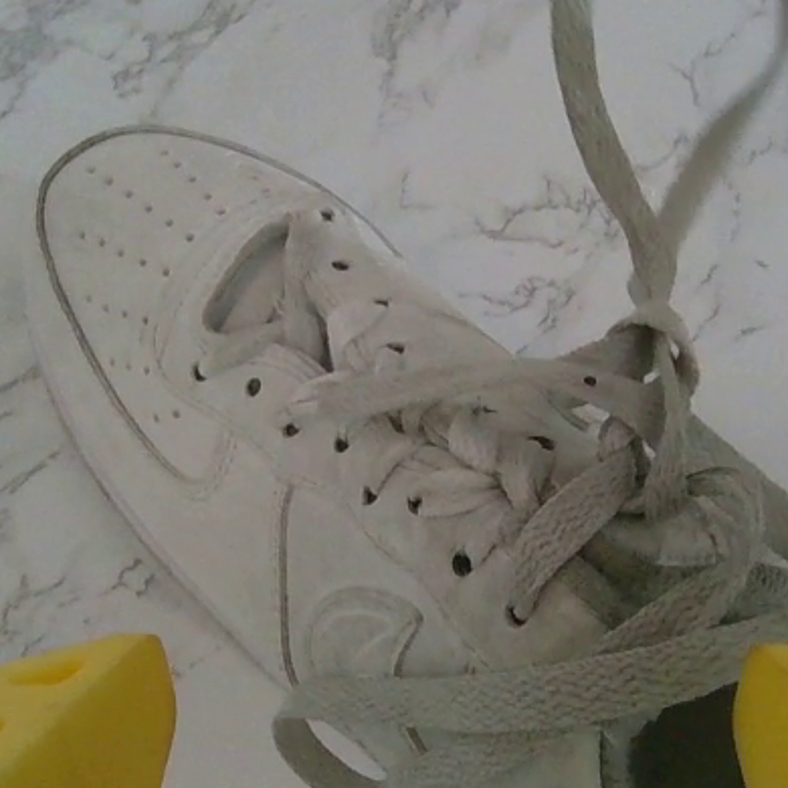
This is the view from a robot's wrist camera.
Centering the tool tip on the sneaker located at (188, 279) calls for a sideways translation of 0.058 m to the left.
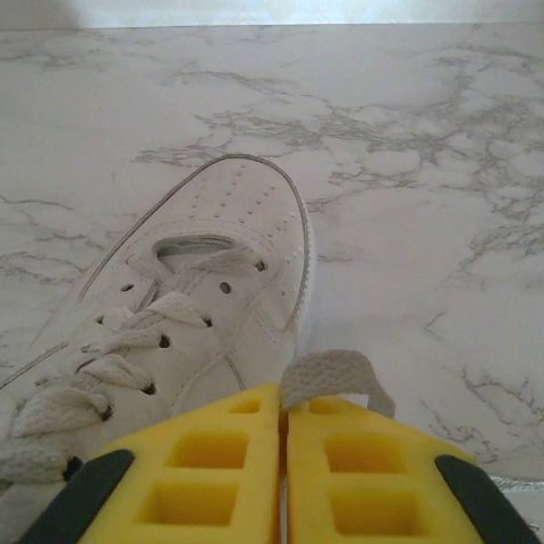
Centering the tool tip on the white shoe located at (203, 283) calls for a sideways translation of 0.023 m to the left.
